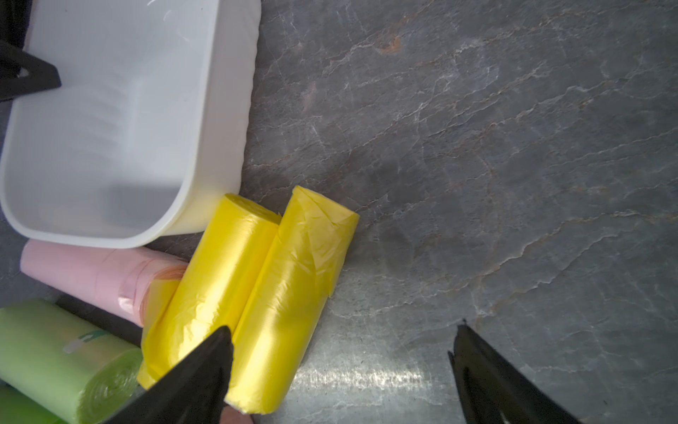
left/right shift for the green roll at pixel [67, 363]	8 in to the left
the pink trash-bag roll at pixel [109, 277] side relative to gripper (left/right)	left
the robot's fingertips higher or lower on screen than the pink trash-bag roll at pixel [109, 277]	lower
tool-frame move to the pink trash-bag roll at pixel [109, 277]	6 in to the left, 1 in down, 2 in forward
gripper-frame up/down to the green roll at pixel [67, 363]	3 in down
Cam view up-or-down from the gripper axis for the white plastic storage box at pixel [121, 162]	up
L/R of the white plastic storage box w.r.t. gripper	left
